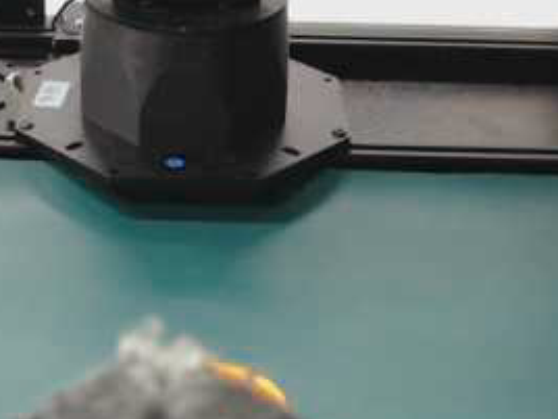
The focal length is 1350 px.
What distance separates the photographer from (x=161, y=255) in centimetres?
54.5

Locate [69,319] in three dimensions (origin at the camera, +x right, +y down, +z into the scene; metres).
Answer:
(-0.077, 0.041, 0.497)

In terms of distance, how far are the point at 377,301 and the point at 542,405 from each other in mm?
82

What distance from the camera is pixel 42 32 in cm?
67.5

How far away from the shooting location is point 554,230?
0.59 meters

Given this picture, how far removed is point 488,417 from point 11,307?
179 millimetres

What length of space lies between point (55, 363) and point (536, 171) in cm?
26.7

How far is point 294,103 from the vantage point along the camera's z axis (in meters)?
0.64

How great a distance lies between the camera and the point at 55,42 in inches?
26.28

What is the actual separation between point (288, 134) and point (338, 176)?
3.5 centimetres

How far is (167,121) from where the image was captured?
0.57 meters

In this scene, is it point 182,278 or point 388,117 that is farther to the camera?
point 388,117

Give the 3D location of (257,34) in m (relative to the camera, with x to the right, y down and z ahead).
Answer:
(-0.009, -0.071, 0.562)

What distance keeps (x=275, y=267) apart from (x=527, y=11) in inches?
11.84

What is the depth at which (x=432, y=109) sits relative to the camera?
0.68 meters

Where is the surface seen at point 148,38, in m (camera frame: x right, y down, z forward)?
(-0.053, -0.069, 0.551)

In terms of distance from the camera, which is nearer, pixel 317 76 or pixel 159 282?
pixel 159 282

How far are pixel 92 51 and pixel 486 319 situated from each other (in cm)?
20.0

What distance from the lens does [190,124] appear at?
568 millimetres

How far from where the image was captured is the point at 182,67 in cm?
55.6
